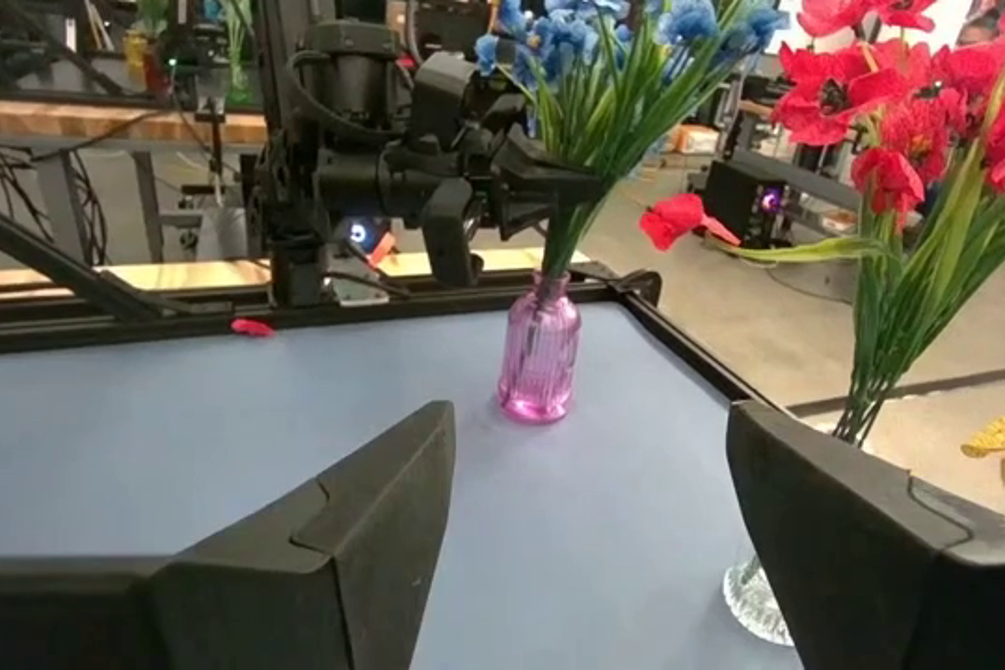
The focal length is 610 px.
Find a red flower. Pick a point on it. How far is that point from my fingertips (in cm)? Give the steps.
Where the fingertips would meet: pixel (610, 434), depth ≈ 10.9 cm
Red flower: pixel (881, 170), depth ≈ 19.7 cm
Ahead = object depth - fingertip depth = 19.7 - 10.9 = 8.8 cm
Right of the fingertips ≈ 9.7 cm
Down from the fingertips ≈ -7.1 cm
Total distance = √(ahead² + right² + down²) = √(8.8² + 9.7² + (-7.1)²) = 14.9 cm
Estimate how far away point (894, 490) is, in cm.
7.2
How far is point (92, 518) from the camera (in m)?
0.374
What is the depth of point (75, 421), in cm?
45.1
